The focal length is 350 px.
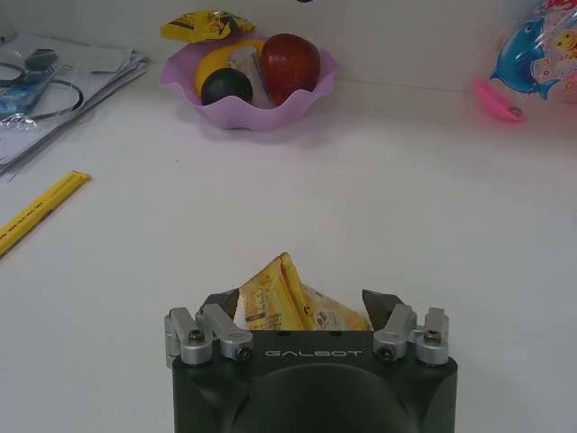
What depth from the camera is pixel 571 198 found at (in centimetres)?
35.8

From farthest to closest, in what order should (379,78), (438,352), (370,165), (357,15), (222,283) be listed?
(379,78), (357,15), (370,165), (222,283), (438,352)

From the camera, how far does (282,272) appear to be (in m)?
0.20

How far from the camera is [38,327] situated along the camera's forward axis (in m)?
0.25

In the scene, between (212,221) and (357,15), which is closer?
(212,221)

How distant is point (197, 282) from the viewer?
0.910 feet

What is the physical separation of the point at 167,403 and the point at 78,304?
106mm

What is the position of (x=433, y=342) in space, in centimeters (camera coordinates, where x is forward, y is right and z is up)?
(12.9, 5.5, -4.5)

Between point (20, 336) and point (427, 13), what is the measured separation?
562mm

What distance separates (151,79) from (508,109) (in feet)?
1.63

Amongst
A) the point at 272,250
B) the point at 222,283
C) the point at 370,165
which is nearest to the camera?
the point at 222,283

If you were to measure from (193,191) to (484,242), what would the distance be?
277 mm

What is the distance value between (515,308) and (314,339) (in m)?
0.21

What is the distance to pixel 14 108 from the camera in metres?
0.41

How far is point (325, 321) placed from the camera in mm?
204

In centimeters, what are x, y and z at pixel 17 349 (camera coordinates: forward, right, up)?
(23.6, -18.0, -8.7)

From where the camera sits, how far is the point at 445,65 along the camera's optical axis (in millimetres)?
505

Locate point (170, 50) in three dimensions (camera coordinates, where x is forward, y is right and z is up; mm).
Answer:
(563, -183, 273)

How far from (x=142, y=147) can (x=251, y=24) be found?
0.25 meters

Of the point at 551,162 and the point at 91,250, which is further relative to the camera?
the point at 551,162

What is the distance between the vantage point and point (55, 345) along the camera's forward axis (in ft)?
0.78

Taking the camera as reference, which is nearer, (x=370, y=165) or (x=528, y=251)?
(x=528, y=251)

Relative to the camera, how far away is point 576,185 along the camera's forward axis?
37.3cm
